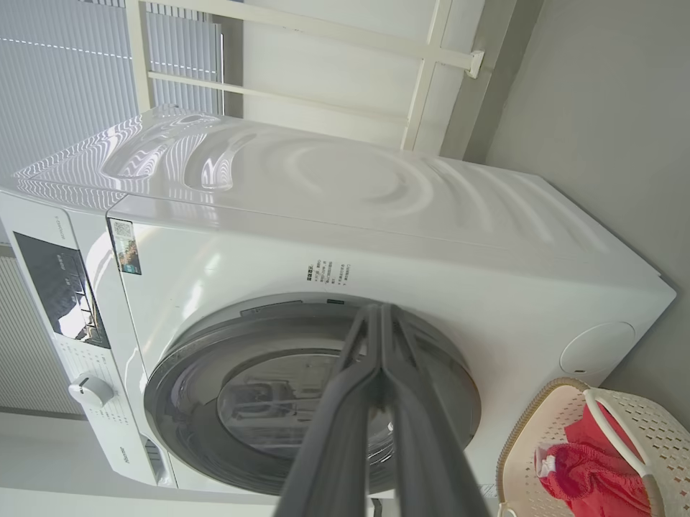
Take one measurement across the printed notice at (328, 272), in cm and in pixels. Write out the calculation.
Real size ≈ 4.8 cm
Opposite edges: (306, 269), (349, 275)
Size in pixels = √((349 − 306)² + (275 − 269)²) = 43 px
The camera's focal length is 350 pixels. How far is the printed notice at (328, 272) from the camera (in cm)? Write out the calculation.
Depth = focal length × real size ÷ size in pixels = 350 × 4.8 ÷ 43 = 39.1 cm
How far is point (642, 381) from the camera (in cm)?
50.2
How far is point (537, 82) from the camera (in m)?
0.88
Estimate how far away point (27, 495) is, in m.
1.58
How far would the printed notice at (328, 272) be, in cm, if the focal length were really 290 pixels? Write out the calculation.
Depth = focal length × real size ÷ size in pixels = 290 × 4.8 ÷ 43 = 32.4 cm
